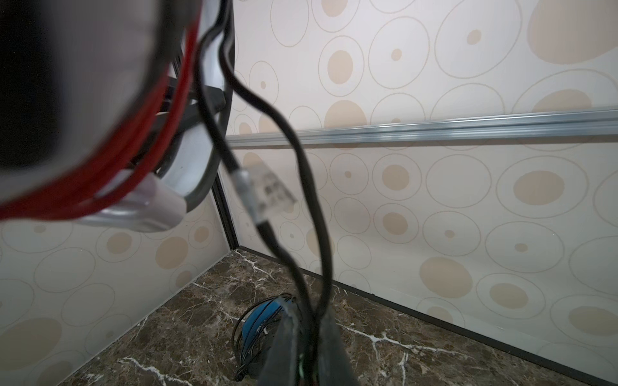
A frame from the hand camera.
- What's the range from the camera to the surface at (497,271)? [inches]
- Approx. 17.1in.
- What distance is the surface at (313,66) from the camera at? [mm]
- Approx. 485mm.
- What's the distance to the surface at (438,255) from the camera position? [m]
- Approx. 0.490m.
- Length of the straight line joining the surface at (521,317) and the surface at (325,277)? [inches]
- Approx. 23.3in.
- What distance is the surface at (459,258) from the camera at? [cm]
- Approx. 46.8cm.
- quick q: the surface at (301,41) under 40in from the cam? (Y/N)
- Y.
